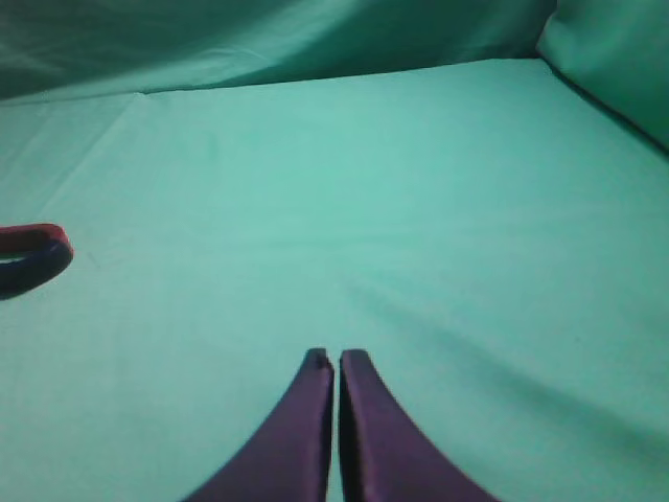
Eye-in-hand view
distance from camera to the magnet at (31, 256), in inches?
about 15 inches
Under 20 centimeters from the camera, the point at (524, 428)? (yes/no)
no
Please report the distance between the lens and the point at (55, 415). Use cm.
about 29 centimeters
